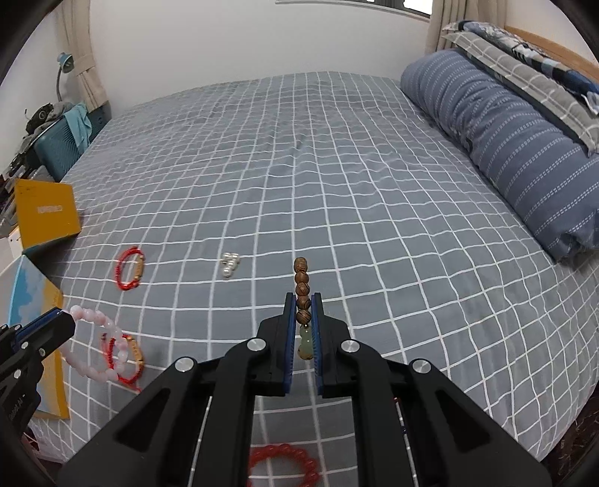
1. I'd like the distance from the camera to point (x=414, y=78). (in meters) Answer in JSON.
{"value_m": 0.610}
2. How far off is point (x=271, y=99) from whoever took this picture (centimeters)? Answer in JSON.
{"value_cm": 69.4}
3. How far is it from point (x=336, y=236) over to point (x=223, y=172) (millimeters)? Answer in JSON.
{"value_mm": 277}
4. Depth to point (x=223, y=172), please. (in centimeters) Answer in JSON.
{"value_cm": 43.1}
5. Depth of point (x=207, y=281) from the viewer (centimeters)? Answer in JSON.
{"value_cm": 25.9}
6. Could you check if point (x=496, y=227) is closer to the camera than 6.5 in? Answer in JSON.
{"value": false}
